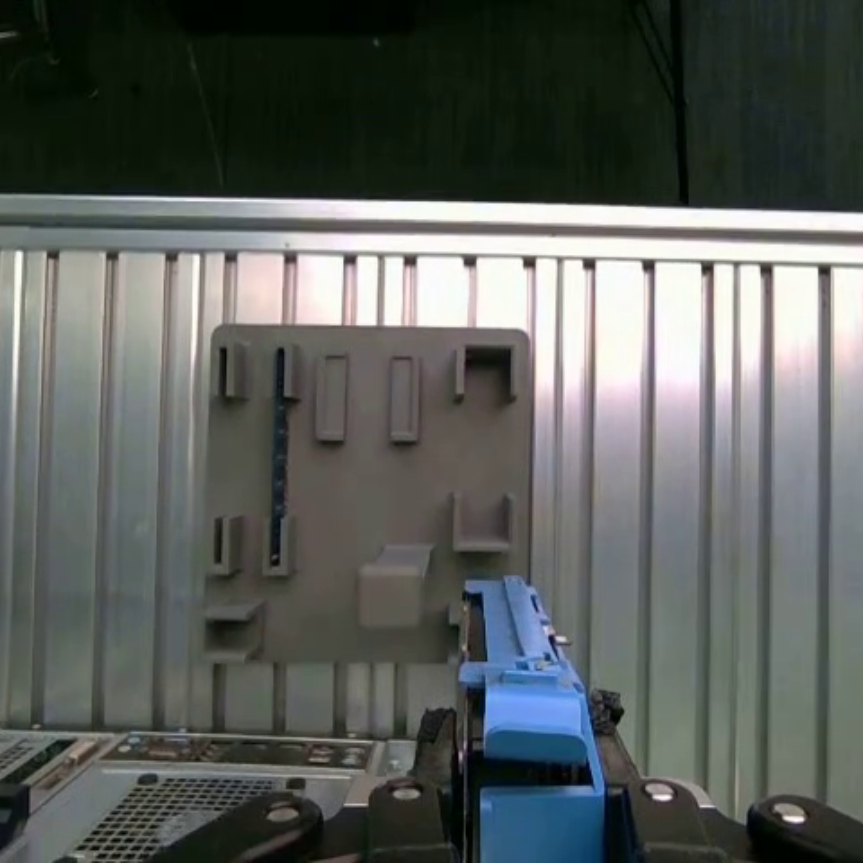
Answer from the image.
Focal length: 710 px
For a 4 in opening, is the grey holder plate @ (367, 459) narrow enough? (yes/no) no
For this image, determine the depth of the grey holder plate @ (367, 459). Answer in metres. 0.458 m
